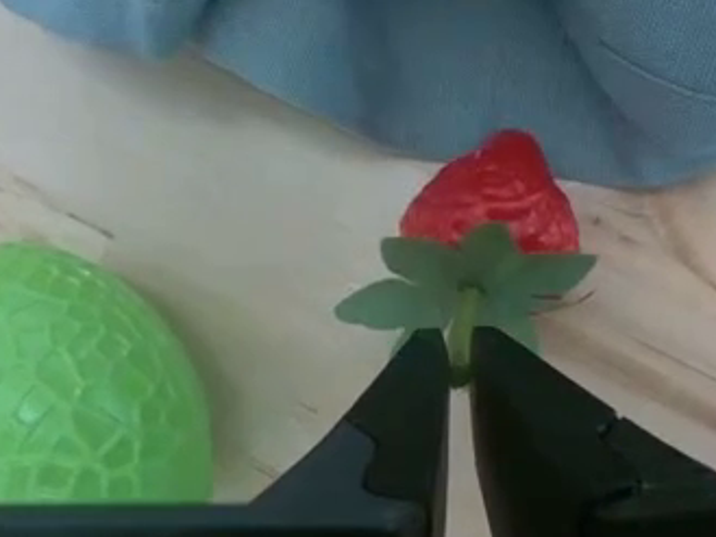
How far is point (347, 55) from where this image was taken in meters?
0.129

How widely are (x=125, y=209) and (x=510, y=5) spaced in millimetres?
95

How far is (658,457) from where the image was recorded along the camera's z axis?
65 mm

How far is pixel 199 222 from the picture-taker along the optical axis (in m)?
0.158

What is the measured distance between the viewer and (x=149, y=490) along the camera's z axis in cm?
11.7

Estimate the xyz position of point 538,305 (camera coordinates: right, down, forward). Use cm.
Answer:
(3.6, 0.7, 13.8)

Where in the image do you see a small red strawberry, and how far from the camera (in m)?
(495, 190), 0.119 m

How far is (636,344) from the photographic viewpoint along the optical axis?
0.444ft

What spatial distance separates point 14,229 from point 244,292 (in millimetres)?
60

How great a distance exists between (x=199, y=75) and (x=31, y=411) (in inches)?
3.18

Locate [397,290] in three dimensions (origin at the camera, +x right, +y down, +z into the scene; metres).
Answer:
(0.007, 0.004, 0.130)

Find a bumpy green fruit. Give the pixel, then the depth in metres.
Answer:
(51,383), 0.117 metres

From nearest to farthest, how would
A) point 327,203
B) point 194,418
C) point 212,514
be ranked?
point 212,514, point 194,418, point 327,203

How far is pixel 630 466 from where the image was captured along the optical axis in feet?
0.207

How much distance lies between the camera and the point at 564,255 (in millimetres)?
120

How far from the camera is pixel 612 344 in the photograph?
0.448ft

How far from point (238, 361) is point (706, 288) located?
3.80 inches

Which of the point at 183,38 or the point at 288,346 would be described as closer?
the point at 183,38

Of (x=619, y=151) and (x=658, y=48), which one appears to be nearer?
(x=658, y=48)
